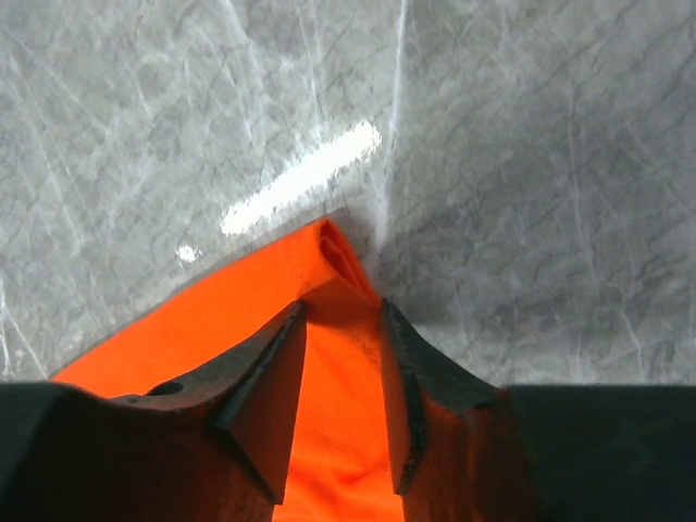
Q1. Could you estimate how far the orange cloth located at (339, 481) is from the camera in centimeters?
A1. Close to 18.0 cm.

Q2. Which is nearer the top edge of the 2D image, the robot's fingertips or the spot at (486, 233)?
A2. The spot at (486, 233) is nearer the top of the 2D image than the robot's fingertips.

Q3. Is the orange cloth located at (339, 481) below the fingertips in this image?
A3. Yes.

